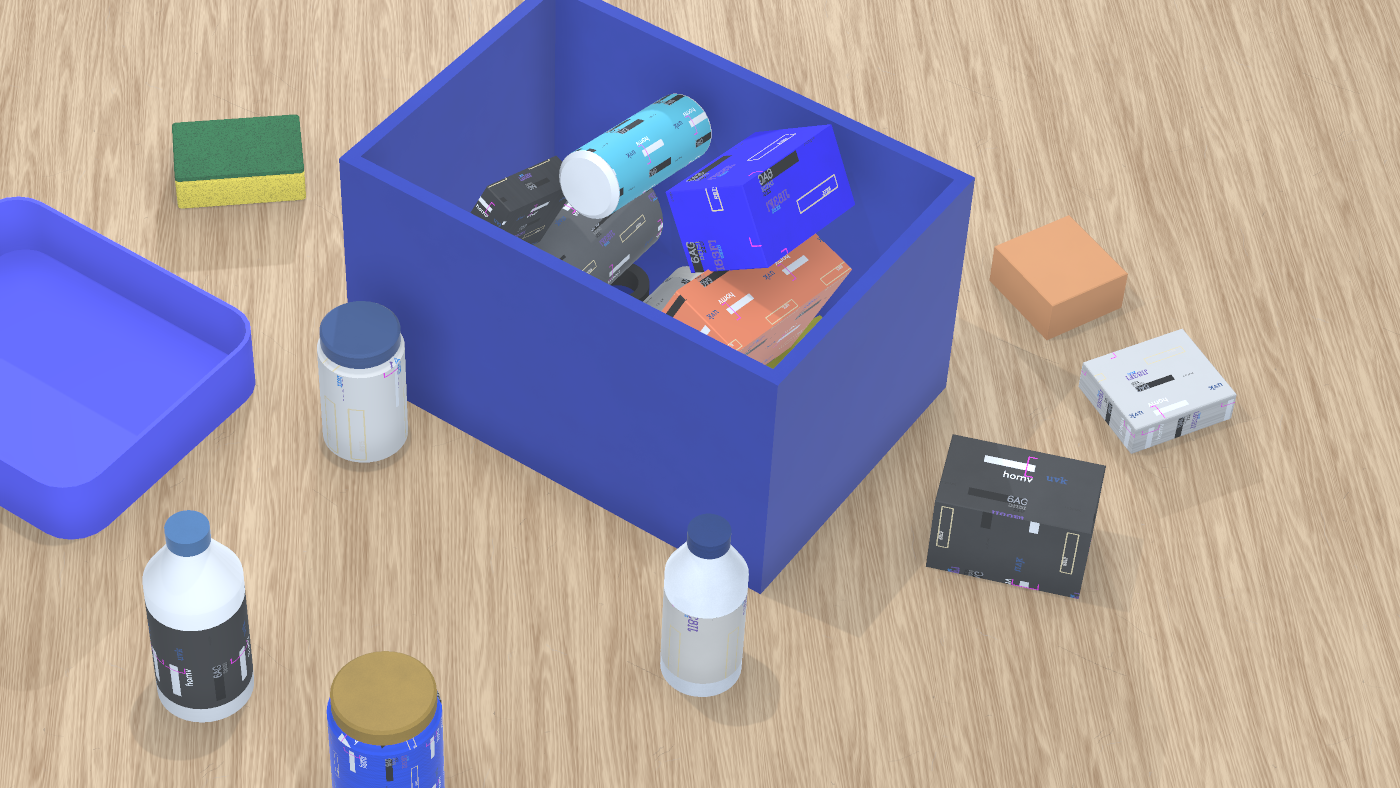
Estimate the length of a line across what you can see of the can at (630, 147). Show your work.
True span ≈ 5.1 cm
Edge pixels: (617, 126), (654, 185)
Apparent span = √((654 - 617)² + (185 - 126)²) = 70 px
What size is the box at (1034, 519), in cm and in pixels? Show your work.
True span ≈ 11.4 cm
Edge pixels: (935, 499), (1092, 532)
Apparent span = √((1092 - 935)² + (532 - 499)²) = 160 px
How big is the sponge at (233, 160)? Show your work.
True span ≈ 10.2 cm
Edge pixels: (174, 165), (302, 156)
Apparent span = √((302 - 174)² + (165 - 156)²) = 128 px
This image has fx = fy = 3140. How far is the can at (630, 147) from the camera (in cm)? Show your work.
Depth = focal length × true span / apparent span = 3140 × 5.1 / 70 = 228.8 cm
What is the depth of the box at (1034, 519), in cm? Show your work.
Depth = focal length × true span / apparent span = 3140 × 11.4 / 160 = 223.7 cm
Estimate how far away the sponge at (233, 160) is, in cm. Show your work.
Depth = focal length × true span / apparent span = 3140 × 10.2 / 128 = 250.2 cm
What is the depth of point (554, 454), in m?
2.328
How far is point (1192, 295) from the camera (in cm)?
251.5
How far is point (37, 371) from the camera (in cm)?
240.3
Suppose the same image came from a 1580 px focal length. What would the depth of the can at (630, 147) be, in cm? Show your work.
Depth = focal length × true span / apparent span = 1580 × 5.1 / 70 = 115.1 cm
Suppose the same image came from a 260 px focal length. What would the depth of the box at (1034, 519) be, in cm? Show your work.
Depth = focal length × true span / apparent span = 260 × 11.4 / 160 = 18.5 cm
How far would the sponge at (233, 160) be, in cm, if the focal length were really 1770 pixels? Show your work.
Depth = focal length × true span / apparent span = 1770 × 10.2 / 128 = 141.0 cm
